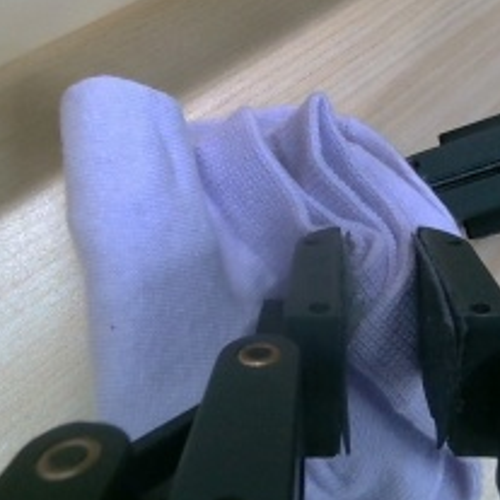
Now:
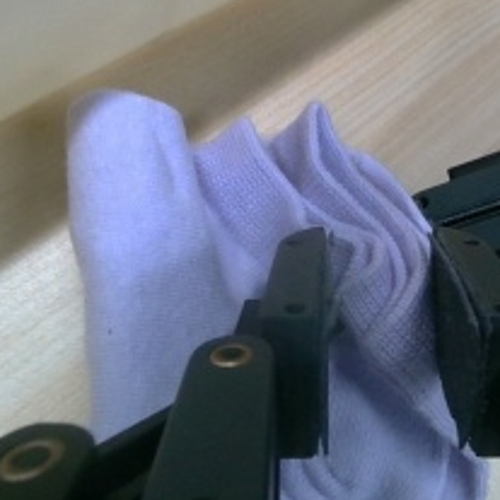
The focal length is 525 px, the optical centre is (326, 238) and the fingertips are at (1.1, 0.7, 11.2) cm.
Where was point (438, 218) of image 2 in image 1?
[429, 182]
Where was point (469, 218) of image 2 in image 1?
[460, 180]
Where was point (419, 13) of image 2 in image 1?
out of view
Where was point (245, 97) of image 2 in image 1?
[239, 59]
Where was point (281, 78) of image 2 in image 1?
[276, 41]
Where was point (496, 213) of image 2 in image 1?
[486, 175]
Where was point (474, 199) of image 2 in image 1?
[465, 163]
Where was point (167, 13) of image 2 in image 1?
out of view
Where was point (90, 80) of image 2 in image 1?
[83, 34]
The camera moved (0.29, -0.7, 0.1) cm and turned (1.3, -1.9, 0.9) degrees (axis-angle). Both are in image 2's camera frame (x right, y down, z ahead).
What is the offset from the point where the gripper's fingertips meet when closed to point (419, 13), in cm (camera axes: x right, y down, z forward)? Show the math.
Same point in image 1: out of view, so can't triangulate
Depth ≈ 17.7 cm
Right of the camera = (x - centre x) * depth / focal length = (419 - 326) * 17.7 / 525 = 3.1 cm
Down from the camera = (y - centre y) * depth / focal length = (13 - 238) * 17.7 / 525 = -7.6 cm
From the fingertips = (right, down, depth) - fingertips = (3.1, -7.6, 17.7) - (1.1, 0.7, 11.2) = (2.0, -8.3, 6.5) cm
Would closing now pinch that exact spot? no
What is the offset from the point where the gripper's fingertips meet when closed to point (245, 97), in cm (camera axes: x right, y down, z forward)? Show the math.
Same point in image 1: (239, 59)
Lens distortion: small
Without the rotation = (239, 59) rotated by (-1.3, 1.9, -0.9) degrees = (255, 74)
Shift in y = 74 - 97 = -23 px
Pixels from centre = 74 - 238 = -164 px
Depth = (focal length * move down - pixels from centre * move ahead) / shift = (525 * (-0.7) - (-164) * 0.1) / (-23) = (-367.5 - (-16.4)) / (-23) = -351.1 / (-23) = 15.3 cm
Right of the camera = (x - centre x) * depth / focal length = (245 - 326) * 15.3 / 525 = -2.4 cm
Down from the camera = (y - centre y) * depth / focal length = (97 - 238) * 15.3 / 525 = -4.1 cm
From the fingertips = (right, down, depth) - fingertips = (-2.4, -4.1, 15.3) - (1.1, 0.7, 11.2) = (-3.5, -4.8, 4.1) cm
Would closing now pinch that exact spot? no
